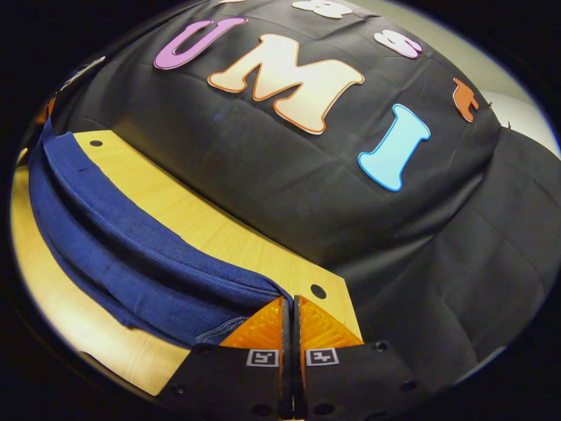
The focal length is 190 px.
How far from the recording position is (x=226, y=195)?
0.511 m

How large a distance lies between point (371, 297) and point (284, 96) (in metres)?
0.982

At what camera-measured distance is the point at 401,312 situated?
57.3 cm

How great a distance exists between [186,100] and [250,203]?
0.391m

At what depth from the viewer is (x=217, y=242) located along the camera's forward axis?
42.5cm

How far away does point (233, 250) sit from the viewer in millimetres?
436

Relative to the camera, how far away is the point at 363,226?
0.542 m

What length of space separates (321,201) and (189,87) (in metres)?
0.532

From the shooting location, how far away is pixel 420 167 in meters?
0.451

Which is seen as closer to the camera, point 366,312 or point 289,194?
point 289,194

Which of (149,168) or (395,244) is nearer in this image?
(149,168)

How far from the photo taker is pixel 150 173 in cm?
46.1

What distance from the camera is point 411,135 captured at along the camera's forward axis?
0.412 m

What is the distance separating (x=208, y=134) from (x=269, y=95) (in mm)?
192

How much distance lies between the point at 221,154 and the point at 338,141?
0.304 m

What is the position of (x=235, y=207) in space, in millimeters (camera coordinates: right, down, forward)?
(-132, -9, 531)

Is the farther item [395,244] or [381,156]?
[395,244]

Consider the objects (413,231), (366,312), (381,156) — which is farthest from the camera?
(366,312)

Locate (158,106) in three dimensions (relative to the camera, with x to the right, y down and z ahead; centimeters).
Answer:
(-37.1, -35.4, 37.8)

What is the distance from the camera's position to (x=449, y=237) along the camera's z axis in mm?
537

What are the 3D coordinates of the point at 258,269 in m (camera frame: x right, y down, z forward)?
(-0.054, 0.161, 0.424)

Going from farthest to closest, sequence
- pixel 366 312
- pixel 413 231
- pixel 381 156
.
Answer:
pixel 366 312 > pixel 413 231 > pixel 381 156

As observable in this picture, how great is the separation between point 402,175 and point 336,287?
0.458 metres
